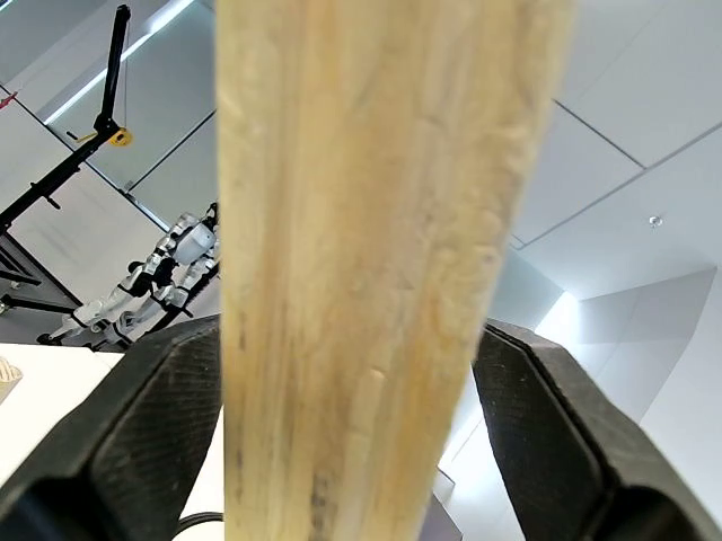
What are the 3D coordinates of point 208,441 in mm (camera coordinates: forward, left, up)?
(82, 37, -35)

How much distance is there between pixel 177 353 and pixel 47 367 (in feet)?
2.511

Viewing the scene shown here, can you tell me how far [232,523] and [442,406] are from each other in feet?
0.173

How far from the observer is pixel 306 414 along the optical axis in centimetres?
6.8

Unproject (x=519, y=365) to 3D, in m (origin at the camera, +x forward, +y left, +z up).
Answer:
(0.066, -0.031, -0.014)

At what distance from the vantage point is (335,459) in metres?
0.073

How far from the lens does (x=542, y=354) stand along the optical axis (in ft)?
0.214

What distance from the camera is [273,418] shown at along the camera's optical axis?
2.72 inches

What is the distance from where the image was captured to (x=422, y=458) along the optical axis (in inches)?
3.18

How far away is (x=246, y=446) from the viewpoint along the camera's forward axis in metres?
0.071

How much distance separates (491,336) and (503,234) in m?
0.023

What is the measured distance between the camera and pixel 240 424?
70 millimetres

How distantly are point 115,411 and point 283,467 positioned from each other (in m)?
0.035

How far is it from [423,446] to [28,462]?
0.069 metres

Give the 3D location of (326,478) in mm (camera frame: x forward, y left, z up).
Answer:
(73, 7, -39)

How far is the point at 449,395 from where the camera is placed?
0.249 ft

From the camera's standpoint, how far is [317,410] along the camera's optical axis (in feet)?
0.223
